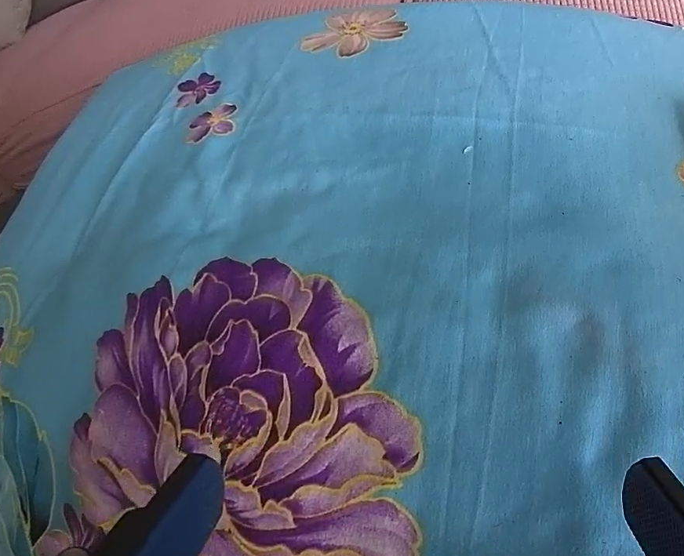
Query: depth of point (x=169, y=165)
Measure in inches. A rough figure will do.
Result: about 13 in
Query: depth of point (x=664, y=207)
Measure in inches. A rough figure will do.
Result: about 8 in
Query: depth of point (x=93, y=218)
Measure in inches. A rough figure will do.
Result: about 12 in
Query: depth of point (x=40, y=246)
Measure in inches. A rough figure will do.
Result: about 12 in
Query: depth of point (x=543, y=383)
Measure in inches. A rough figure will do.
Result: about 7 in
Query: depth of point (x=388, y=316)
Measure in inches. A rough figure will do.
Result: about 8 in
